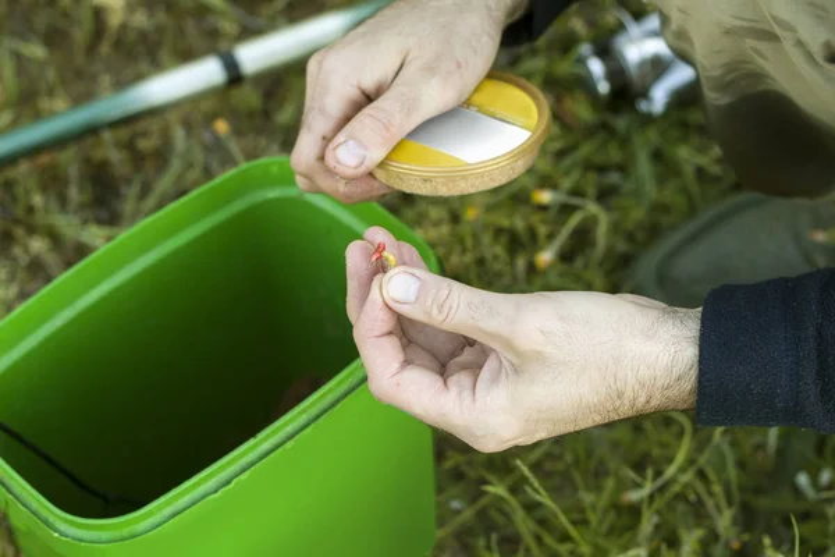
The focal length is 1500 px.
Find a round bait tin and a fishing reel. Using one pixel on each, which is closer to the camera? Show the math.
Round bait tin: pixel (472, 141), depth: about 67.6 cm
Fishing reel: pixel (636, 67), depth: about 97.6 cm
Comparison: 67.6 < 97.6
Answer: round bait tin
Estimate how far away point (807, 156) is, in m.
0.751
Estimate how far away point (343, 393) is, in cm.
61.5
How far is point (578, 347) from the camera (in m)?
0.613
